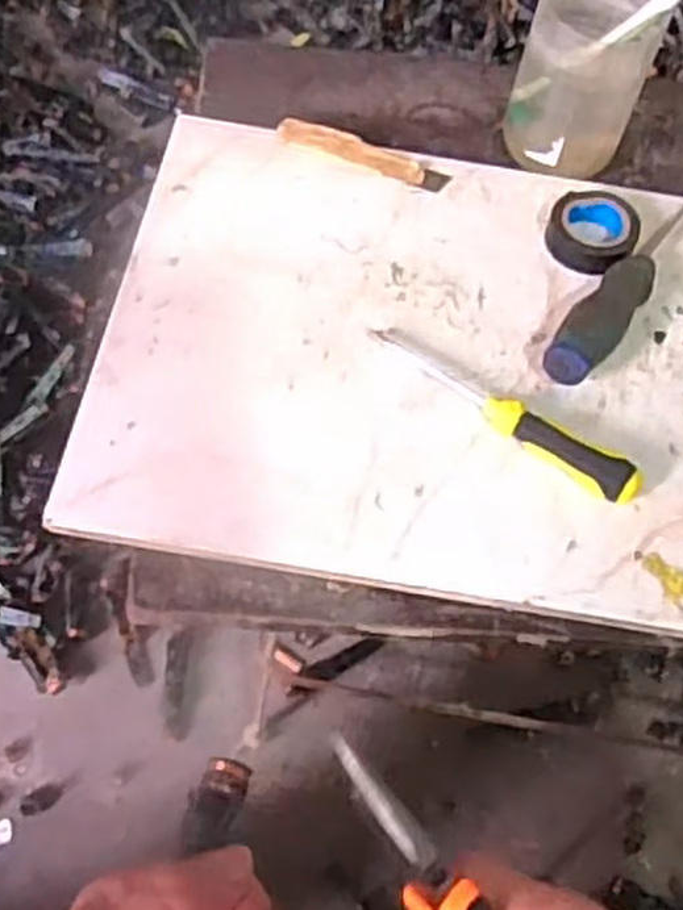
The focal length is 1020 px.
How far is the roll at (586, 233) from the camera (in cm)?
60.3
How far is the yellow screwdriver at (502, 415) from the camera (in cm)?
53.1
